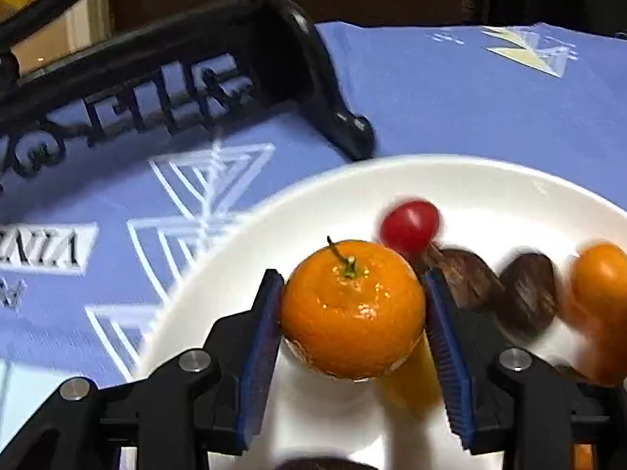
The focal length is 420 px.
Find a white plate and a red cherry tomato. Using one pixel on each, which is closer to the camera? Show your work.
White plate: pixel (497, 210), depth ~ 21.2 cm
Red cherry tomato: pixel (410, 225), depth ~ 18.8 cm
Comparison: 18.8 < 21.2
Closer to the camera: red cherry tomato
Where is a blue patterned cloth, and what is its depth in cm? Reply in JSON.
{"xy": [55, 284], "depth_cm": 18.3}
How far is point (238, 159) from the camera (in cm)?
26.9
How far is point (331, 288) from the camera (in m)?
0.103
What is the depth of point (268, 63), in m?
0.271
